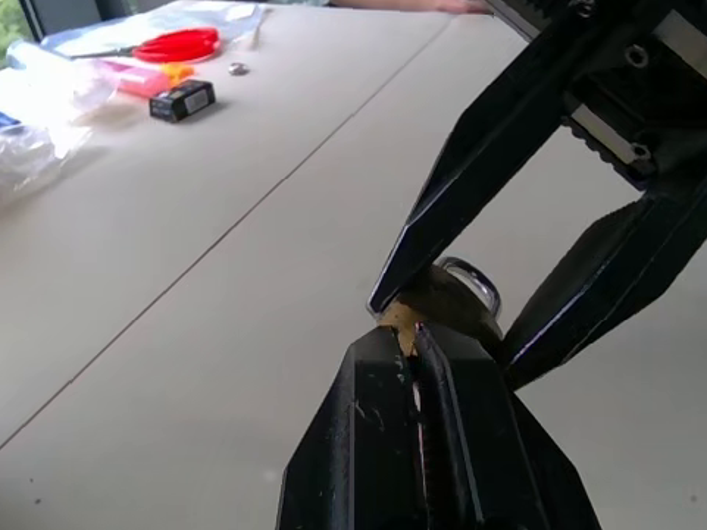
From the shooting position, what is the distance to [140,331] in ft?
0.896

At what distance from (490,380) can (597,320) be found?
0.040 metres

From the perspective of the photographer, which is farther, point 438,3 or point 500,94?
point 438,3

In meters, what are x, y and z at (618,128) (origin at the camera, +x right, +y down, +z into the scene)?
(0.057, -0.029, 0.125)

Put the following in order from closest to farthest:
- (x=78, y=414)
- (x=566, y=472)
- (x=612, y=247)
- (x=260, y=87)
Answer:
(x=566, y=472), (x=612, y=247), (x=78, y=414), (x=260, y=87)

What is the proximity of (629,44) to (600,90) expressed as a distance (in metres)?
0.014

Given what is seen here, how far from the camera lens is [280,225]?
0.338 m

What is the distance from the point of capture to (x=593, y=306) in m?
0.102

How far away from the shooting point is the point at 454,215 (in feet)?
0.360

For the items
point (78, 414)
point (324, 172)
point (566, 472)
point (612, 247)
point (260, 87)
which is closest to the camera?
point (566, 472)

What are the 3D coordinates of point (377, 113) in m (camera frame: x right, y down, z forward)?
(0.018, -0.117, 0.457)

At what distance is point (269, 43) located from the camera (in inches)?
24.62

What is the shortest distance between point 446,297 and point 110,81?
0.494 meters

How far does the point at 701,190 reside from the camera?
10.8 centimetres

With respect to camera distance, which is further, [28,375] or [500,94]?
[28,375]

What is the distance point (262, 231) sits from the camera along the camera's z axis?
0.335m

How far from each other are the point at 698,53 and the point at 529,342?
0.060 metres

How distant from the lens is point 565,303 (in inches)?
4.03

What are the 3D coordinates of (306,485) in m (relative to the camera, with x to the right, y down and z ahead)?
(-0.005, 0.024, 0.062)

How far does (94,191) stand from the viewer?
393 millimetres

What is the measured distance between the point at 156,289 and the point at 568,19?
24.1 cm

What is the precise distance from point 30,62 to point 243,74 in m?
0.191

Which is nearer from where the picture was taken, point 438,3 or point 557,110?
point 557,110
